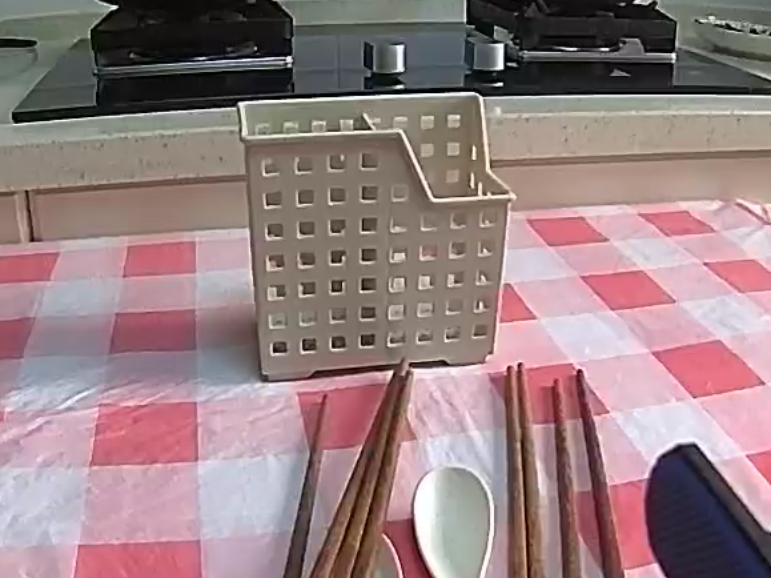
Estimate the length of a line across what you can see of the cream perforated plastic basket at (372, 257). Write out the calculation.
True span ≈ 14.5 cm
Opposite edges: (249, 244), (508, 223)
Apparent span = √((508 − 249)² + (244 − 223)²) = 260 px
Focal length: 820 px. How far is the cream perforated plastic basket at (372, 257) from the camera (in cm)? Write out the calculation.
Distance from the camera = focal length × true span ÷ apparent span = 820 × 14.5 ÷ 260 = 45.7 cm
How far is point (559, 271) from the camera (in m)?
0.61
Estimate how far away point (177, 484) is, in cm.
39.1
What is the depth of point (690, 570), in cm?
9.9
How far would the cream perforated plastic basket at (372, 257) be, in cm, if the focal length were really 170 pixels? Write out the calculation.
Distance from the camera = focal length × true span ÷ apparent span = 170 × 14.5 ÷ 260 = 9.5 cm
